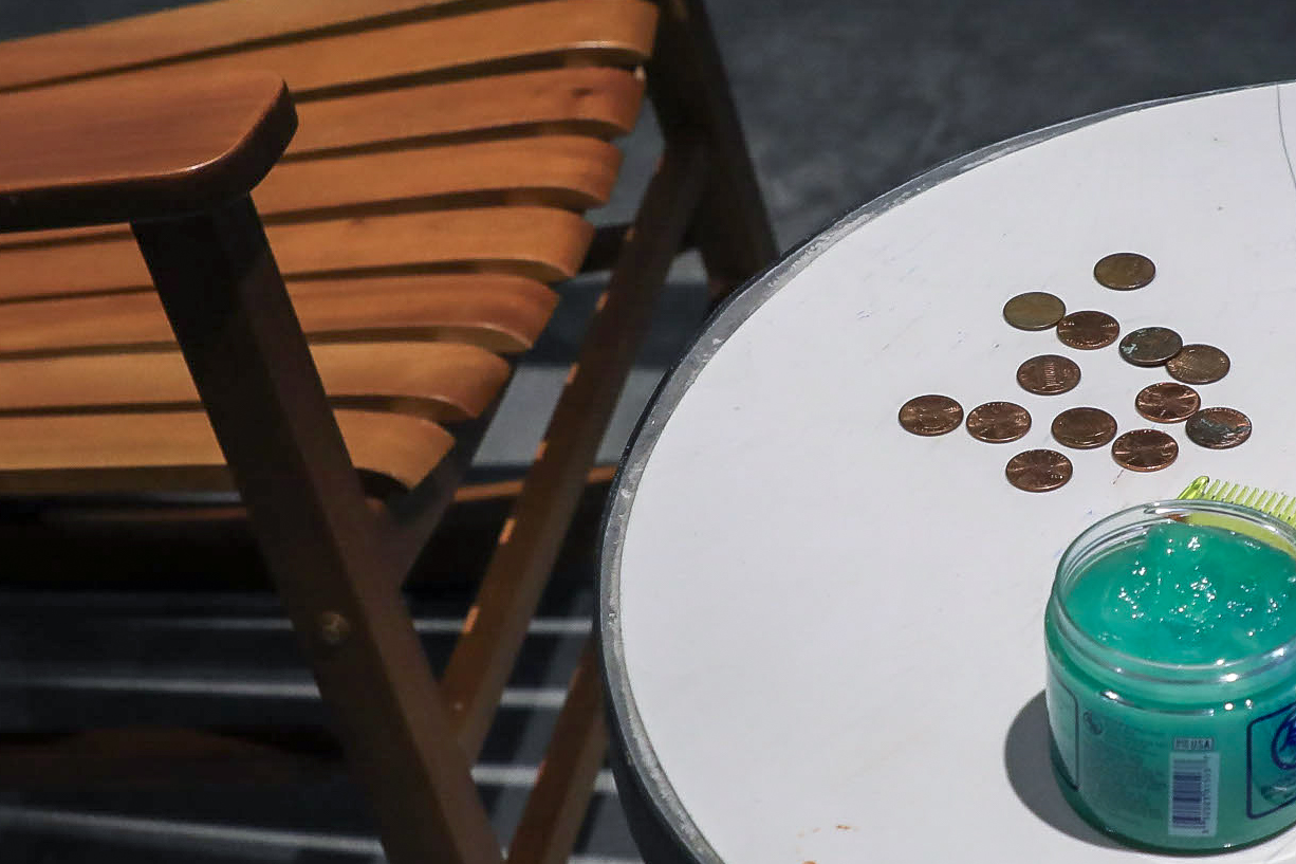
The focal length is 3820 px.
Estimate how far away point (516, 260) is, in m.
1.483
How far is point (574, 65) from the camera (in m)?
1.613
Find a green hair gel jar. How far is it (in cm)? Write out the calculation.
Location: (1191, 678)
Edges: (1184, 503), (1195, 851)
Size in pixels = √((1195 − 1184)² + (851 − 503)²) = 348 px
Physical size ≈ 10.3 cm
Depth = focal length × physical size ÷ size in pixels = 3820 × 10.3 ÷ 348 = 113.1 cm
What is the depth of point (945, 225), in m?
1.425
